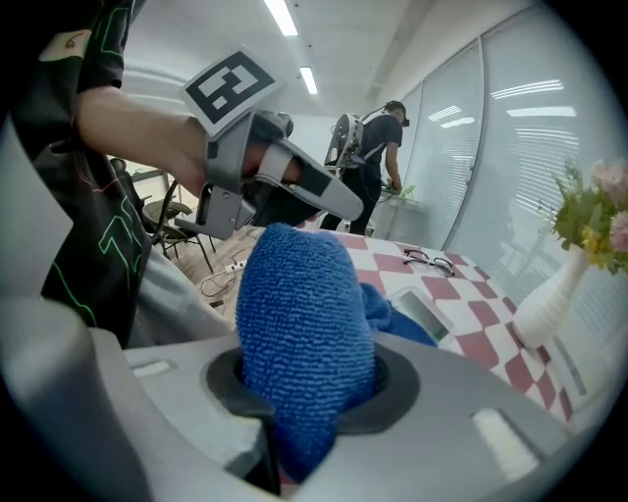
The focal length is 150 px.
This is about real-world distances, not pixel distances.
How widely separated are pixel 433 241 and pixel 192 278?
7.185 ft

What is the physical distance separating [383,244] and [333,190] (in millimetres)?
283

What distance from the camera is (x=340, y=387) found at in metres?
0.051

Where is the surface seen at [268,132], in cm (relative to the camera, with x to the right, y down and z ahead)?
(-3.5, -8.7, 9.0)

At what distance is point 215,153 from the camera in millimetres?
85

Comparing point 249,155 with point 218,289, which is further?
point 218,289

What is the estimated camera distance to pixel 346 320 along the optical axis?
0.065m

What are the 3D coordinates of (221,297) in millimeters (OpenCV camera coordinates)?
(-761, 382, 1058)

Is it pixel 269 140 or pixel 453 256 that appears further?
pixel 453 256

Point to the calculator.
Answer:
[425, 312]

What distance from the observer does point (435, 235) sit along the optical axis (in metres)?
1.057

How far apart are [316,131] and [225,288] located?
4137mm

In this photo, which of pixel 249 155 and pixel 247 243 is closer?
pixel 249 155

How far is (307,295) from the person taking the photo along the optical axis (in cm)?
6.5

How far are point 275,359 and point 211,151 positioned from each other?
135 mm

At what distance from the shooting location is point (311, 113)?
10.254 feet

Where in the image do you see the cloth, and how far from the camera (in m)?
(304,325), 0.059 m

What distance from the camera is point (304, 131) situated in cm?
334.9

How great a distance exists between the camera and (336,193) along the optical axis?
125mm
